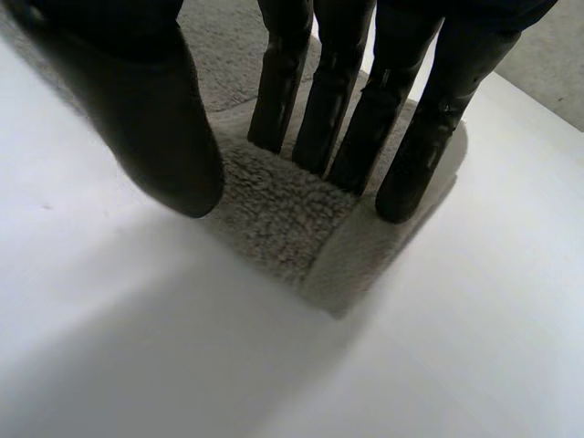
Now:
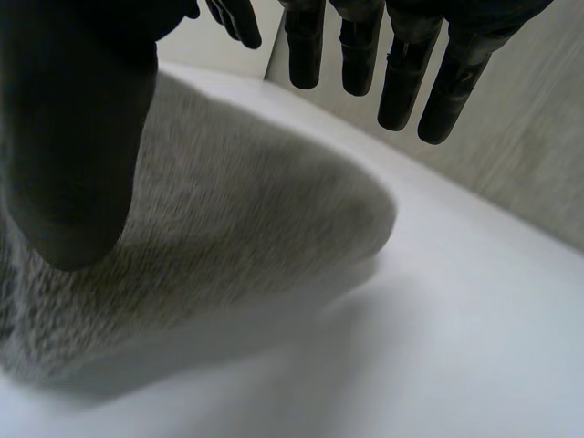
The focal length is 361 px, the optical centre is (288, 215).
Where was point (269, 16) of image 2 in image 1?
out of view
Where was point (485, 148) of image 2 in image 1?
out of view
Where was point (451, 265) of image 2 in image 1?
out of view
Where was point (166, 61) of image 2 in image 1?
out of view
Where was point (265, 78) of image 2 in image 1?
out of view
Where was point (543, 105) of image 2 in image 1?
out of view
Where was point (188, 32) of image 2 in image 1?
out of view
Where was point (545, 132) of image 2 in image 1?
out of view
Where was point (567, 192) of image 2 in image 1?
out of view
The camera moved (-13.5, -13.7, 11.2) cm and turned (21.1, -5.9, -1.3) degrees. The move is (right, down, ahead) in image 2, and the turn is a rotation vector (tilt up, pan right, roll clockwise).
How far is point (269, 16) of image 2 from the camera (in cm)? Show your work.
Match in image 1: out of view, so can't triangulate
Depth by eye ~ 80.5 cm
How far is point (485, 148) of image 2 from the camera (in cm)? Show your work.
Match in image 1: out of view, so can't triangulate
Depth by eye ~ 57.9 cm
